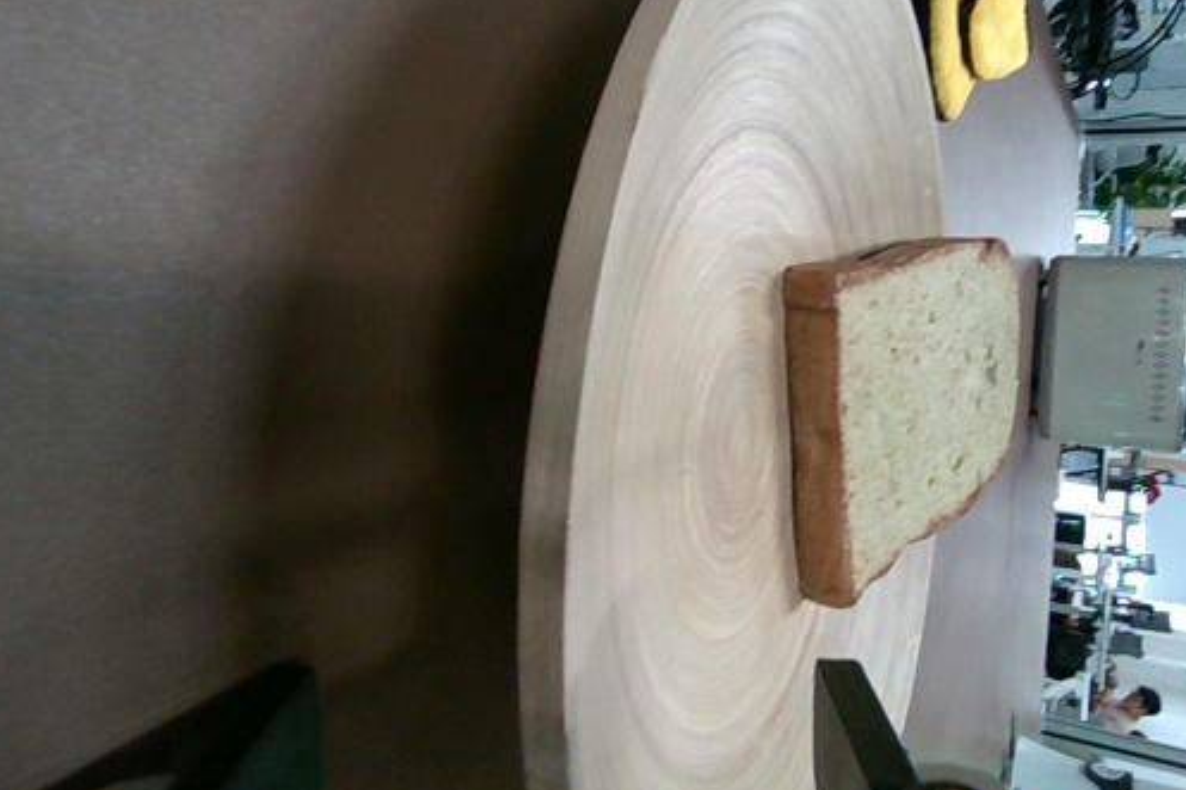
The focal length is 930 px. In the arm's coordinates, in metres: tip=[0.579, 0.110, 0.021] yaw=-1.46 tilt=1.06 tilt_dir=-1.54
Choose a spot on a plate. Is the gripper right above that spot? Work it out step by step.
Plate: pixel (740, 356)
Spot straight below the gripper: (442, 652)
Gap right in the image ~ 0.123 m
Gap up in the image ~ 0.040 m
Image right, in the arm's axes = (cos(yaw), sin(yaw)) = (cos(-1.46), sin(-1.46)) = (0.111, -0.994)
Image up, in the arm's axes = (-sin(yaw), cos(yaw)) = (0.994, 0.111)
Move = gap right * image right + gap up * image up = 0.123 * (0.111, -0.994) + 0.040 * (0.994, 0.111) = (0.053, -0.118) m
New position = tip + move = (0.579, 0.110) + (0.053, -0.118) = (0.632, -0.008) m
Length of the move = sqrt(0.053**2 + (-0.118)**2) = 0.129 m
Lined up (within 0.02 m)? 0.129 >= 0.02, so no
